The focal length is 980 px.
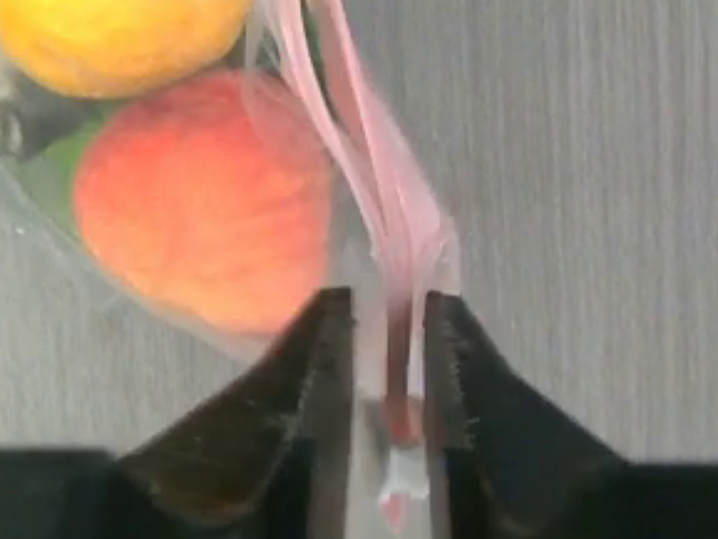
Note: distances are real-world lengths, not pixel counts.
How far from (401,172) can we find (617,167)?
1.225ft

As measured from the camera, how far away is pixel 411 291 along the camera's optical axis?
14.6 cm

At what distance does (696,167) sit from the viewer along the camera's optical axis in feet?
1.669

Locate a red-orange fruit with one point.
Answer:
[202, 209]

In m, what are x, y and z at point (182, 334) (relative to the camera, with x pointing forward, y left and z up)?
(0.450, 0.080, -0.029)

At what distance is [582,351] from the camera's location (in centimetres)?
50.9

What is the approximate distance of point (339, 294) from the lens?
5.55 inches

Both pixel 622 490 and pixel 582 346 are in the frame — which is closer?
pixel 622 490

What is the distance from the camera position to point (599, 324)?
1.670 ft

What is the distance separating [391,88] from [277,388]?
36.7cm

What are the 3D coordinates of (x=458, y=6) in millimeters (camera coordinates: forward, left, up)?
(457, -48, 126)

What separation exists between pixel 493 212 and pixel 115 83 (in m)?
0.283

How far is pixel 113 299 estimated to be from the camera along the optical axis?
439 millimetres

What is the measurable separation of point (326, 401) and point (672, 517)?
0.071 meters

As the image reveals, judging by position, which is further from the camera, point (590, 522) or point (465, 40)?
point (465, 40)

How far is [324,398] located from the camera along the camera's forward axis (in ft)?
0.337

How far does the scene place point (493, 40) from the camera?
465mm
